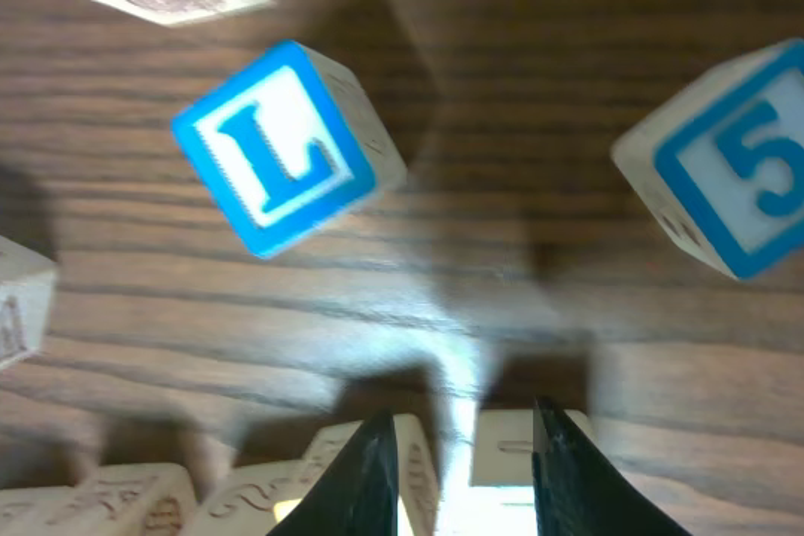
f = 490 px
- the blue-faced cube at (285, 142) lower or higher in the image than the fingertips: Higher.
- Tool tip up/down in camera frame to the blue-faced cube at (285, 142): Up.
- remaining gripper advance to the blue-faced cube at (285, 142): 1.7 cm.
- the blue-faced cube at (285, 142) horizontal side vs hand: Left.
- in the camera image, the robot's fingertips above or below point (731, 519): Above.
